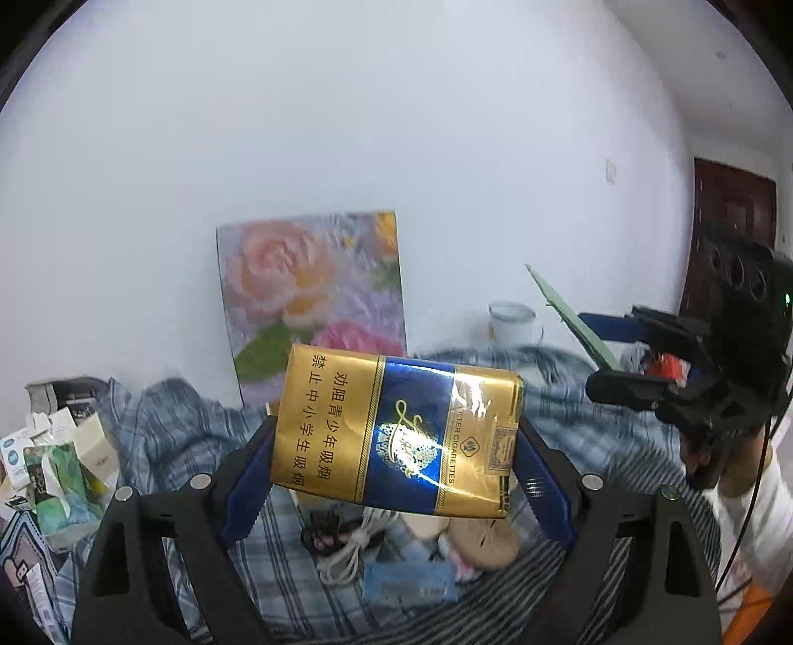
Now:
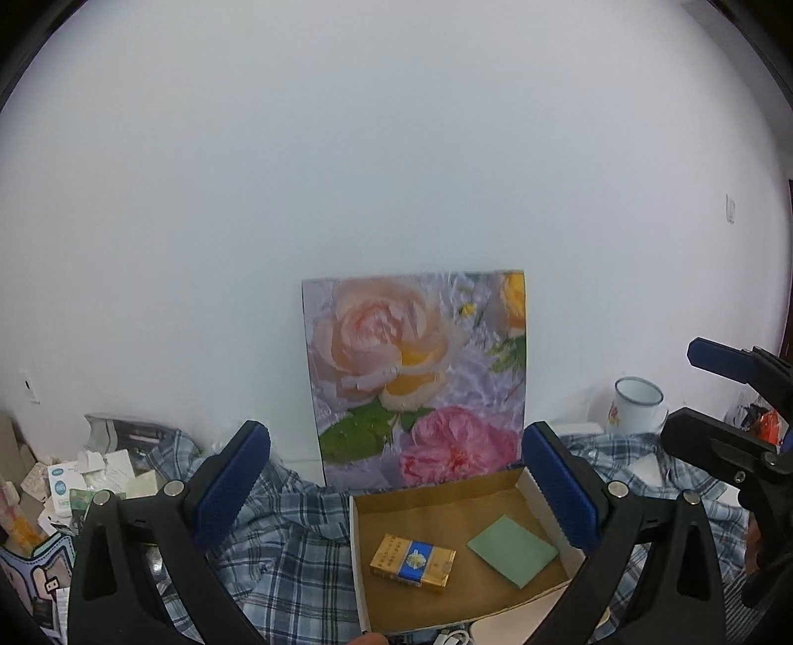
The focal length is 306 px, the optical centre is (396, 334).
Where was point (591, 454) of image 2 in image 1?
[471, 360]
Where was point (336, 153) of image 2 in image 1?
[247, 123]
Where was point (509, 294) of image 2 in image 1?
[383, 229]
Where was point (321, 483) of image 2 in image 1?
[239, 405]
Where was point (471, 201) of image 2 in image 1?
[351, 158]
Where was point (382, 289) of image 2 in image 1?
[280, 228]
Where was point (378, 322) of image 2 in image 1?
[277, 255]
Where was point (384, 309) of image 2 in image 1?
[281, 245]
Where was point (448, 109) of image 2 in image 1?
[340, 88]
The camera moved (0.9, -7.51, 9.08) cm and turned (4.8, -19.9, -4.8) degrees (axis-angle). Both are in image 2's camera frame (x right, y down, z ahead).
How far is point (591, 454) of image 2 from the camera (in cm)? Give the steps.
In image 1: (471, 360)
Lens distortion: too large to triangulate
Depth by eye ~ 36.6 cm
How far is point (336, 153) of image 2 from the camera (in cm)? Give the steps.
In image 1: (247, 123)
Lens distortion: too large to triangulate
Depth by eye ~ 33.1 cm
